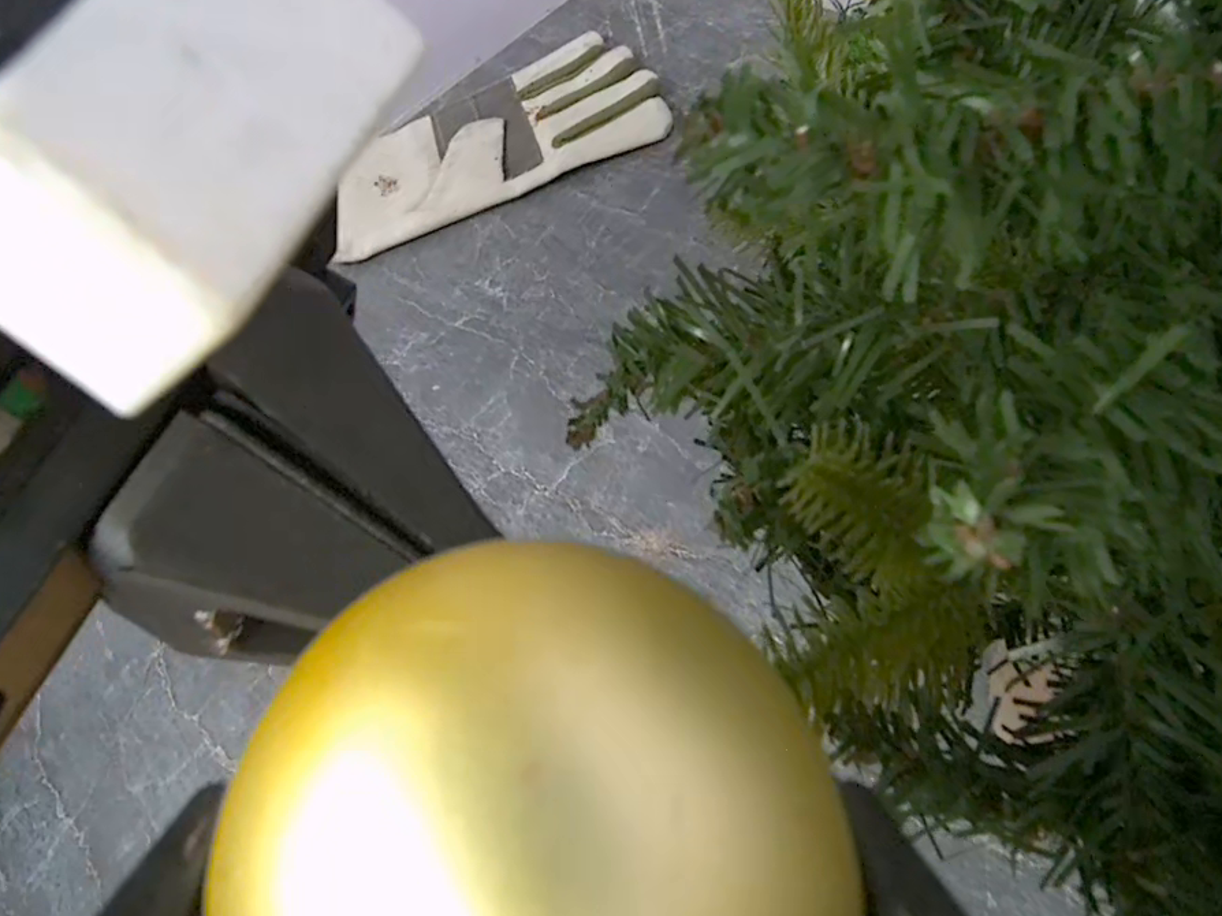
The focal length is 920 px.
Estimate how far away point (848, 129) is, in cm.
12.6
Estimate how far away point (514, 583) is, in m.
0.08
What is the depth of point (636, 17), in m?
0.73
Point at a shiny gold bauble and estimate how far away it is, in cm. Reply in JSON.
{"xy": [577, 804], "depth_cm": 6.7}
